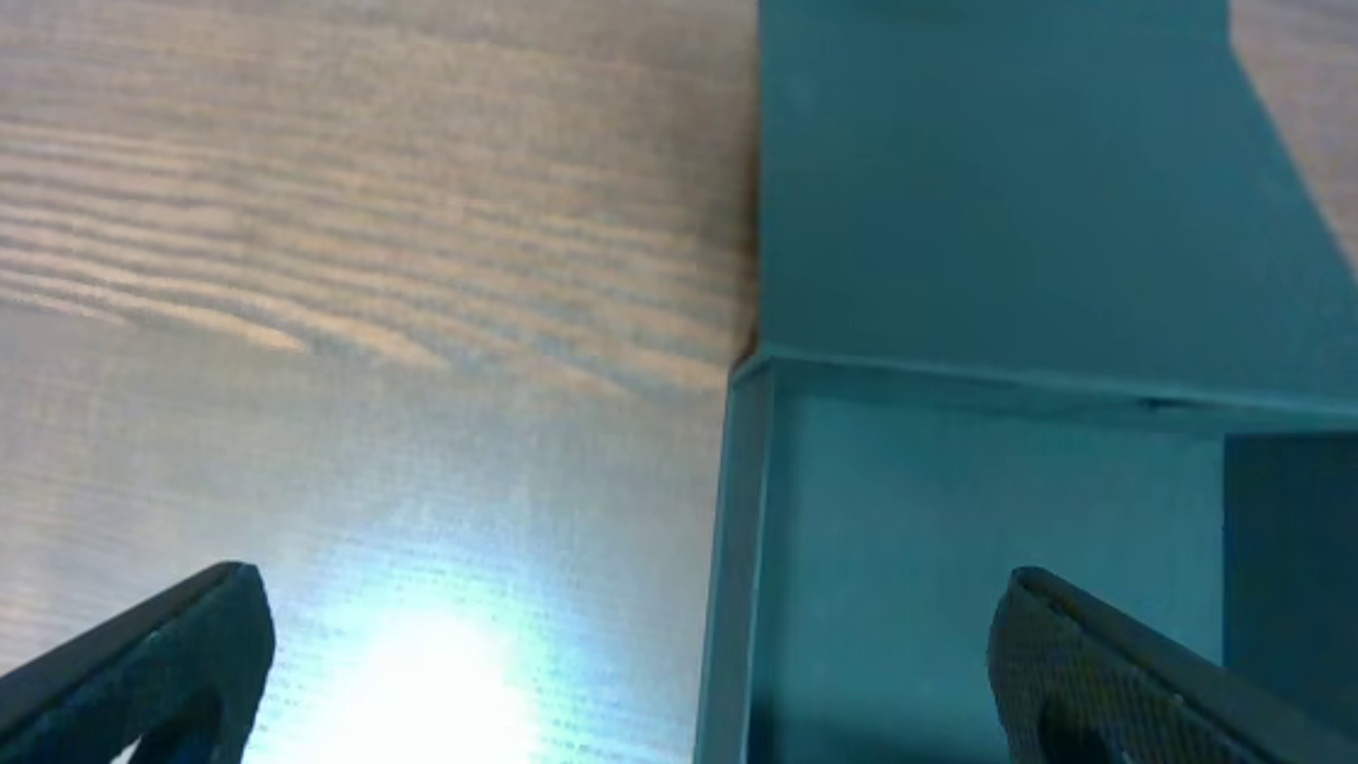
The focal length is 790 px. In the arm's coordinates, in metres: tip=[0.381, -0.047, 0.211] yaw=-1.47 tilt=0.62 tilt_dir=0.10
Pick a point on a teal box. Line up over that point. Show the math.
Teal box: pixel (1064, 383)
Going straight down, the gripper lands at: (620, 502)
Offset right in the image ≈ 0.135 m
Offset up in the image ≈ 0.042 m
Image right, in the arm's axes = (cos(yaw), sin(yaw)) = (cos(-1.47), sin(-1.47)) = (0.101, -0.995)
Image up, in the arm's axes = (-sin(yaw), cos(yaw)) = (0.995, 0.101)
Move = offset right × image right + offset up × image up = 0.135 × (0.101, -0.995) + 0.042 × (0.995, 0.101) = (0.055, -0.130) m
New position = tip + move = (0.381, -0.047) + (0.055, -0.130) = (0.436, -0.177) m
Distance to move = √(0.055² + (-0.130)²) = 0.141 m
Lined up already (within 0.02 m)? 0.141 ≥ 0.02, so no
